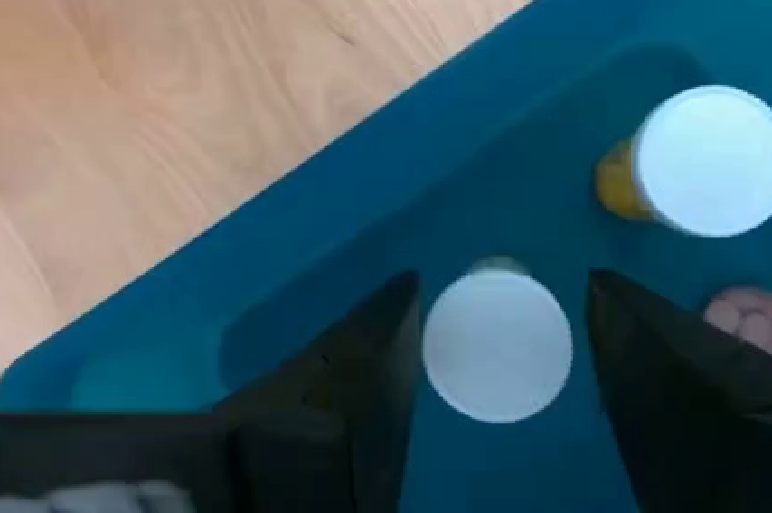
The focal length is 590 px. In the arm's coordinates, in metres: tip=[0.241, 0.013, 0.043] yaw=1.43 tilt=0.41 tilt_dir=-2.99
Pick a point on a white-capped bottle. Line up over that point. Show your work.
White-capped bottle: at (496, 342)
Going straight down, the gripper lands at: (502, 290)
Offset right in the image ≈ -0.001 m
Offset up in the image ≈ -0.008 m
Image right, in the arm's axes = (cos(yaw), sin(yaw)) = (cos(1.43), sin(1.43)) = (0.140, 0.990)
Image up, in the arm's axes = (-sin(yaw), cos(yaw)) = (-0.990, 0.140)
Move = offset right · image right + offset up · image up = -0.001 · (0.140, 0.990) + (-0.008) · (-0.990, 0.140) = (0.008, -0.002) m
Goal = tip + move = (0.241, 0.013) + (0.008, -0.002) = (0.249, 0.011) m
Distance to move = √(0.008² + (-0.002)²) = 0.008 m
Lined up before moving (within 0.02 m)? 0.008 < 0.02, so yes
